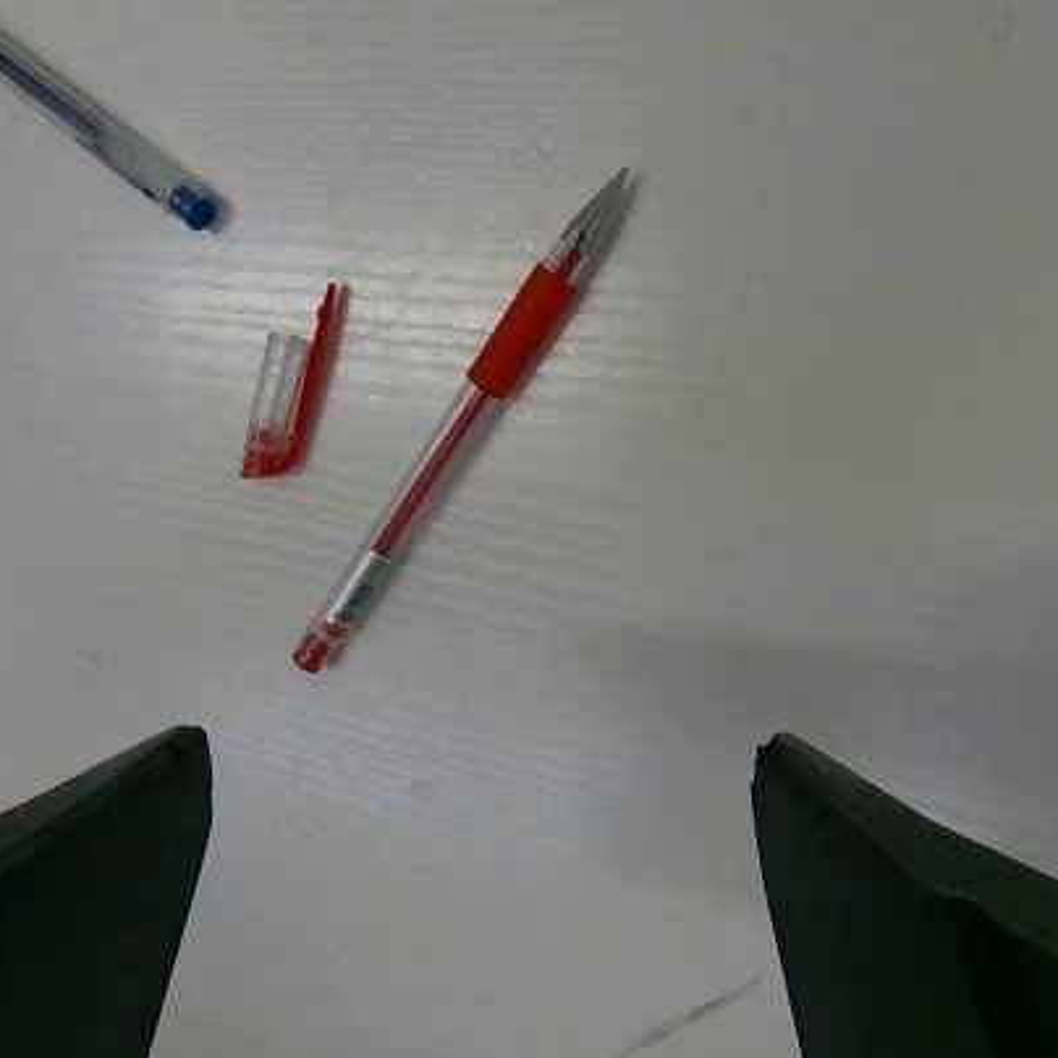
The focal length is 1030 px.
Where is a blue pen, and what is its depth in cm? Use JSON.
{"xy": [103, 132], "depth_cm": 24.3}
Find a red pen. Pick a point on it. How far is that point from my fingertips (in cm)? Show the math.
Where the fingertips would meet: pixel (477, 754), depth ≈ 14.9 cm
Red pen: pixel (543, 302), depth ≈ 21.8 cm
Forward = object depth - fingertip depth = 21.8 - 14.9 = 6.9 cm
Right of the fingertips ≈ 1.1 cm
Down from the fingertips ≈ -8.7 cm
Total distance = sqrt(forward^2 + right^2 + down^2) = sqrt(6.9^2 + 1.1^2 + (-8.7)^2) = 11.2 cm
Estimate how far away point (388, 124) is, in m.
0.23
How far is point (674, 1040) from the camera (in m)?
0.26
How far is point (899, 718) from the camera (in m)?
0.22
